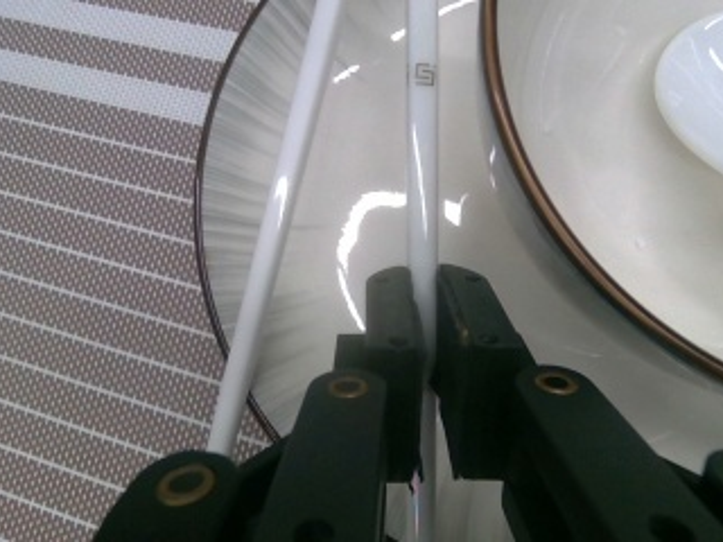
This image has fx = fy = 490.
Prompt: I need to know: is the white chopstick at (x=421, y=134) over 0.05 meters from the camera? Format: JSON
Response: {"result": true}

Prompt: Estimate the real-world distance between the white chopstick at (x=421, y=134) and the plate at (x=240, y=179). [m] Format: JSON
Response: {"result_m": 0.057}

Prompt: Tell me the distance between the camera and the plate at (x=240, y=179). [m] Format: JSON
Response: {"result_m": 0.128}

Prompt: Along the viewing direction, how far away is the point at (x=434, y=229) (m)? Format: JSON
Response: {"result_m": 0.094}

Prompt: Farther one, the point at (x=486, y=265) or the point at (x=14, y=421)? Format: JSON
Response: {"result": "point at (x=14, y=421)"}

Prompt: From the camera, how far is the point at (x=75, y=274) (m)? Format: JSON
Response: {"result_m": 0.160}

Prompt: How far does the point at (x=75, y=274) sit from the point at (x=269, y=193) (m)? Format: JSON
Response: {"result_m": 0.076}

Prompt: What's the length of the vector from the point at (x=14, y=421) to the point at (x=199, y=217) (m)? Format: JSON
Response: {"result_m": 0.100}

